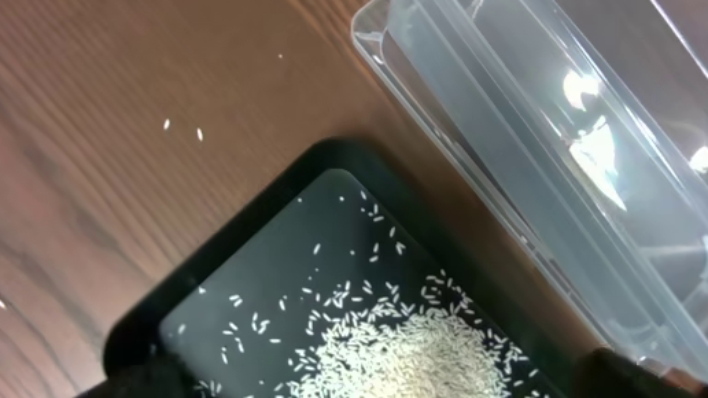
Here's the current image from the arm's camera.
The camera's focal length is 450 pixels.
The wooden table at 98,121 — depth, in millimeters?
292 millimeters
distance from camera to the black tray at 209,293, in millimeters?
277 millimeters
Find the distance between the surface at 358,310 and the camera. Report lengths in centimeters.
28.4 centimeters
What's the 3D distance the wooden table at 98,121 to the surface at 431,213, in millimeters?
222 millimeters
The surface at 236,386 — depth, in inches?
10.7 inches
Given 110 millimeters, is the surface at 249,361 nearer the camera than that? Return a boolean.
false
